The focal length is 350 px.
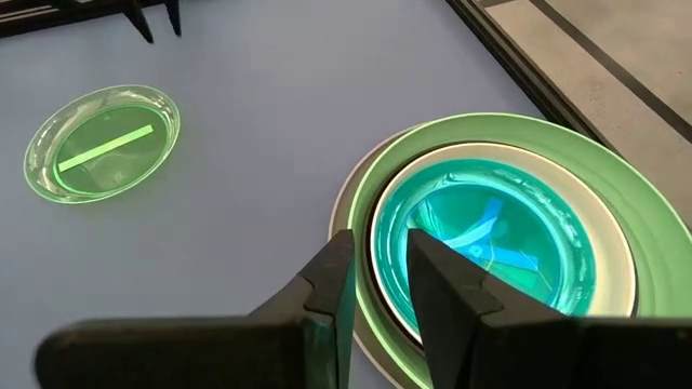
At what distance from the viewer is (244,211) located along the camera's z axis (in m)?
0.334

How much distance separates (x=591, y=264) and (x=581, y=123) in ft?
0.530

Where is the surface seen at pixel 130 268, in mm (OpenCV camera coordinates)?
(-189, 64, 307)

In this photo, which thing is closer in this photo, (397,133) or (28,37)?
(397,133)

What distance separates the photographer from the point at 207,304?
28.9cm

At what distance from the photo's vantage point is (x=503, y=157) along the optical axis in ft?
1.008

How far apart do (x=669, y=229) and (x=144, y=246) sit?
0.435m

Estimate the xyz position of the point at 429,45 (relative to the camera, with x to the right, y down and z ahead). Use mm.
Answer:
(111, -195, 456)

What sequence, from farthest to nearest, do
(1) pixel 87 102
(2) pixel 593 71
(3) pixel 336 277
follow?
(2) pixel 593 71 → (1) pixel 87 102 → (3) pixel 336 277

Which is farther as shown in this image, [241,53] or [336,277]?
[241,53]

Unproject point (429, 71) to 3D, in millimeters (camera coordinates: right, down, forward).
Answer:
(104, -152, 430)

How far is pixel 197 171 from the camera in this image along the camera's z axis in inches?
14.19

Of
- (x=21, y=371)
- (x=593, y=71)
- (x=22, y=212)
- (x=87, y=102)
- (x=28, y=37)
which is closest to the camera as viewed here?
(x=21, y=371)

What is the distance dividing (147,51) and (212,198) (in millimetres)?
273

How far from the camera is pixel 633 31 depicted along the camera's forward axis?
174.8 centimetres

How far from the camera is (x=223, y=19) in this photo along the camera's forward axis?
504mm

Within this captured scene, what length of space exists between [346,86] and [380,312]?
0.271m

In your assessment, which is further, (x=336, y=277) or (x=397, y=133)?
(x=397, y=133)

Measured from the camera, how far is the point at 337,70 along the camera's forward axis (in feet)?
1.428

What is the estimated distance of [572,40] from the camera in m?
1.742

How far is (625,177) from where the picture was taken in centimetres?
29.1

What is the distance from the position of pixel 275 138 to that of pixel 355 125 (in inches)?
3.46

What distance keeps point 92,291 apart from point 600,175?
0.446m
